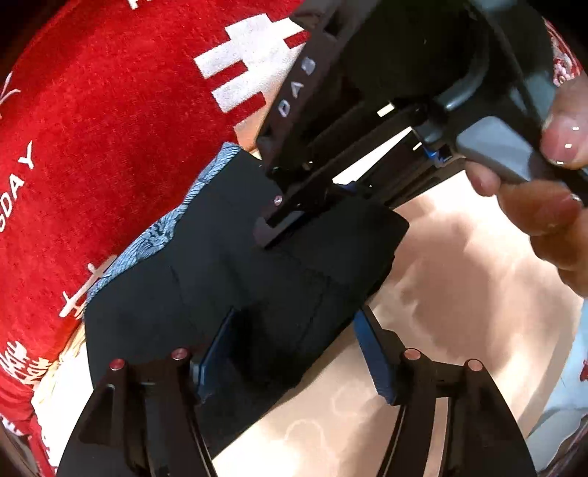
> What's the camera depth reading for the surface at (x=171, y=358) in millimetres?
73 mm.
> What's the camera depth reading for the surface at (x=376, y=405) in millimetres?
129 mm.
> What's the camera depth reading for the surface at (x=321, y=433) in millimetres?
126 mm.
